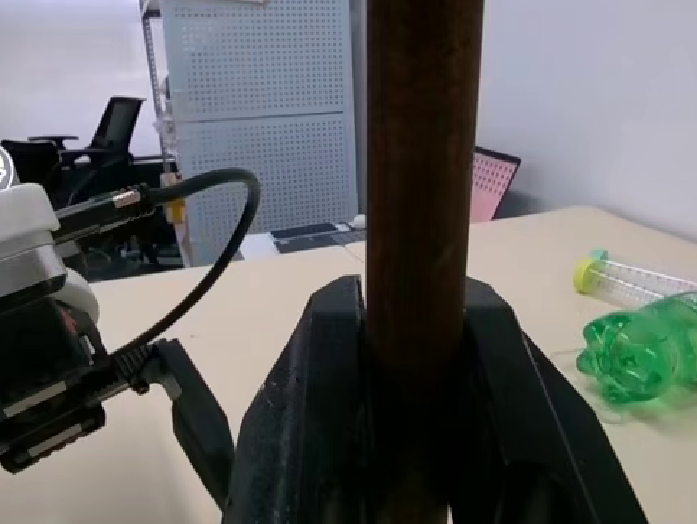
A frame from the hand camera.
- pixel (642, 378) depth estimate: 389 millimetres
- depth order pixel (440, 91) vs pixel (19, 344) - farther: Pixel (19, 344)
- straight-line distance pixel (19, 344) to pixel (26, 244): 37 millimetres
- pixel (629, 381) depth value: 393 millimetres
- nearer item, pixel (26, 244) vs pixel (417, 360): Pixel (417, 360)
